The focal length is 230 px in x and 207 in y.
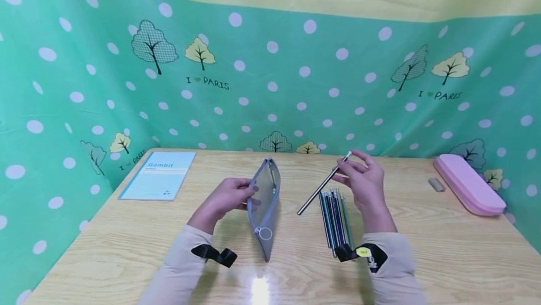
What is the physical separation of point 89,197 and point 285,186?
47.2cm

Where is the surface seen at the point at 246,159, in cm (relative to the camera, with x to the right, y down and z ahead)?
(-7.5, 2.6, 73.7)

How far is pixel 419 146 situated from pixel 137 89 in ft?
2.776

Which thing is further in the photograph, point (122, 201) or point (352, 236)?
point (122, 201)

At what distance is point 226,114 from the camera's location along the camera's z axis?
0.666 m

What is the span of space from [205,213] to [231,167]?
0.327 meters

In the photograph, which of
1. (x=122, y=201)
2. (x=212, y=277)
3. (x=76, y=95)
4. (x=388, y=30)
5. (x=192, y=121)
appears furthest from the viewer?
(x=192, y=121)

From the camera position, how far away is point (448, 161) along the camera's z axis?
661 millimetres

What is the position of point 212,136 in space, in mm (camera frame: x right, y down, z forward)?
(-184, -55, 730)

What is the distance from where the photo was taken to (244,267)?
45.5 centimetres

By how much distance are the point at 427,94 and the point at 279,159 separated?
44.7cm

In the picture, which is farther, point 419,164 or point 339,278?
point 419,164

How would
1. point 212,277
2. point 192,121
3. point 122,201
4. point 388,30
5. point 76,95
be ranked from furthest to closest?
1. point 192,121
2. point 122,201
3. point 76,95
4. point 388,30
5. point 212,277

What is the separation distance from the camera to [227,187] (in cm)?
43.7

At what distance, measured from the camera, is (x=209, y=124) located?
2.286ft

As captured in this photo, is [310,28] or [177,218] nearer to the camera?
[310,28]

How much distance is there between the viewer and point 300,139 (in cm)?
71.0

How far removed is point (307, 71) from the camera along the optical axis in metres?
0.556

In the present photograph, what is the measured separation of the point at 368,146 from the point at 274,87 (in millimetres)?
369

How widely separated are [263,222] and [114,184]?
1.640 feet

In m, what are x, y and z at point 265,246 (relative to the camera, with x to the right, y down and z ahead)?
(-0.009, 0.201, 0.441)

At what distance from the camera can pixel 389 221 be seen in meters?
0.370

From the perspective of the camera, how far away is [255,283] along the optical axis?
0.429 m
